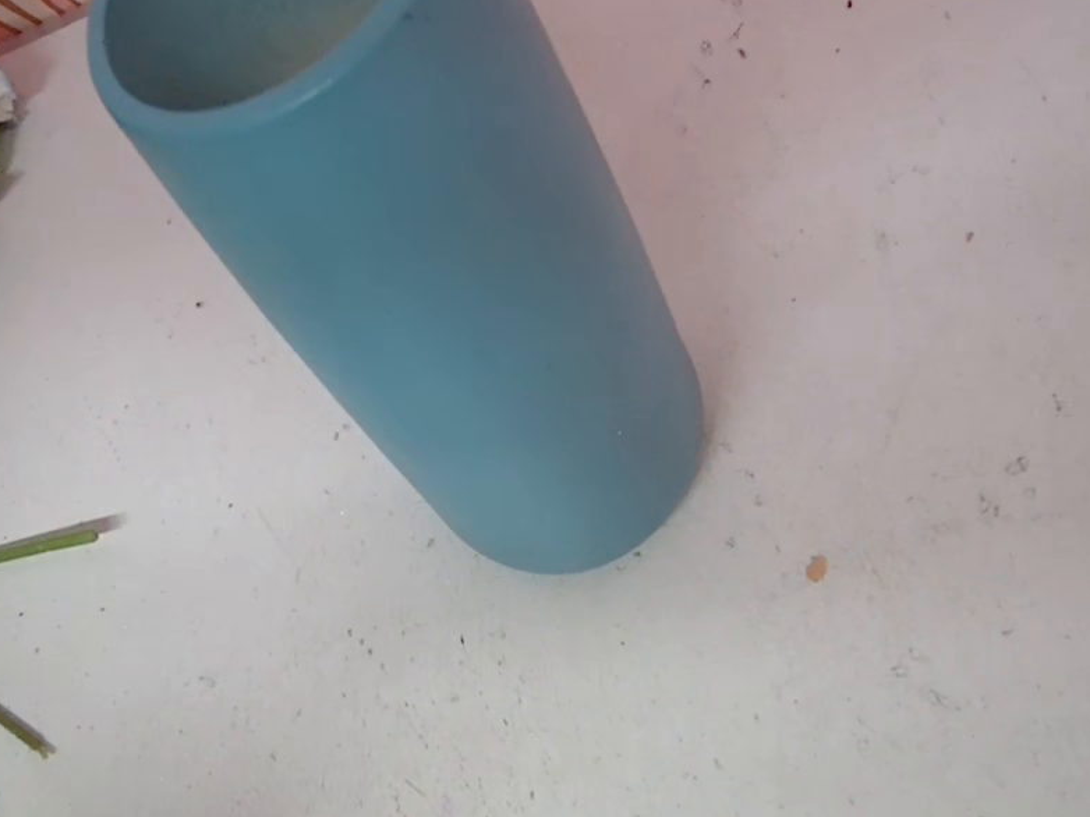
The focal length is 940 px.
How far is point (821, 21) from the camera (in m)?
0.37
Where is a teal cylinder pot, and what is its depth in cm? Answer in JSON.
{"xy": [328, 71], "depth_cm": 14.5}
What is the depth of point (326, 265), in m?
0.18
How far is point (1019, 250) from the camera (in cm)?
30.7
